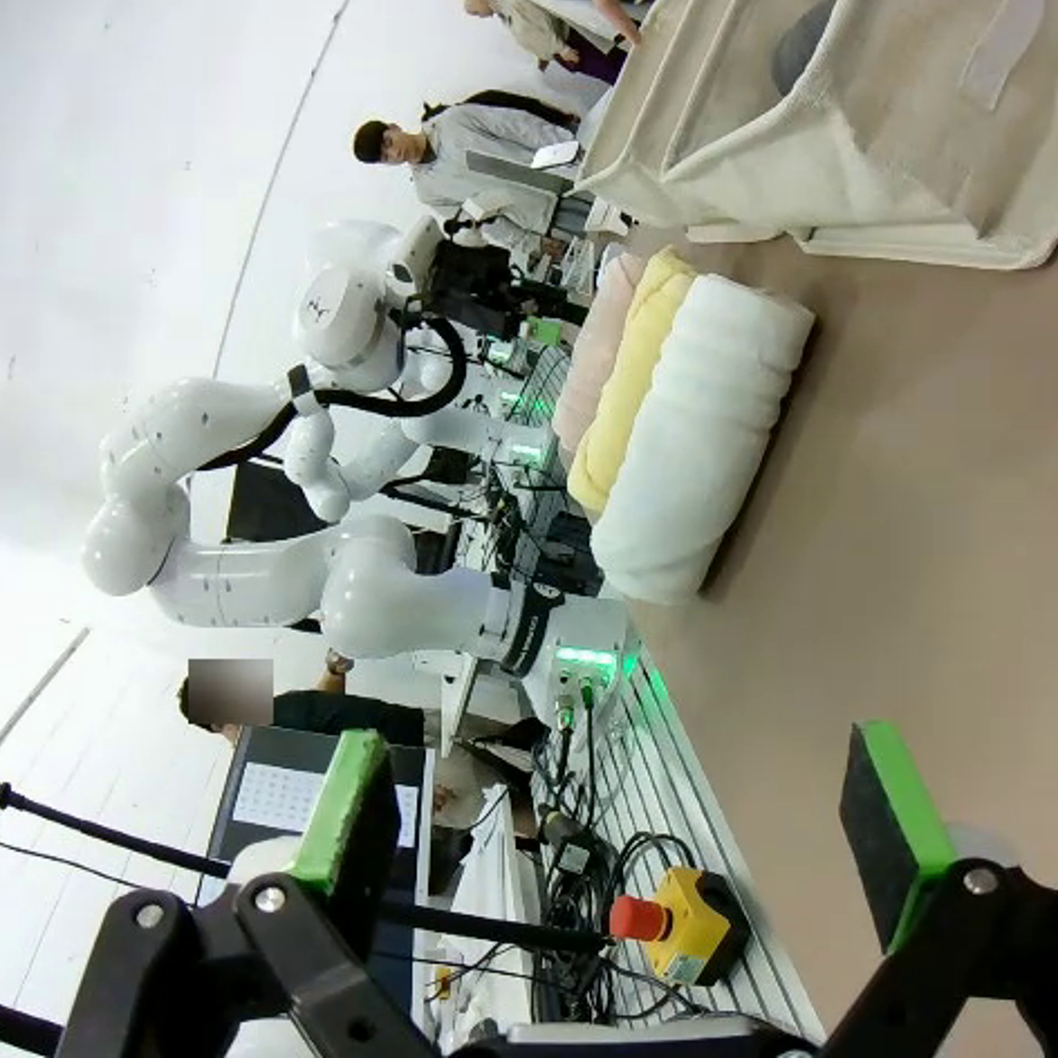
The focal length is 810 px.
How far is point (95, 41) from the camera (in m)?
3.436
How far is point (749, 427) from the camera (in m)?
0.489
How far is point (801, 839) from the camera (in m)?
0.358
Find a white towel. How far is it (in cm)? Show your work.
Position in the image: (734, 346)
Opposite edges: (638, 597), (756, 292)
Apparent size = √((756 − 638)² + (597 − 292)²) = 327 px
Actual size ≈ 20.5 cm
Distance from the camera = focal length × actual size / apparent size = 810 × 20.5 / 327 = 50.8 cm
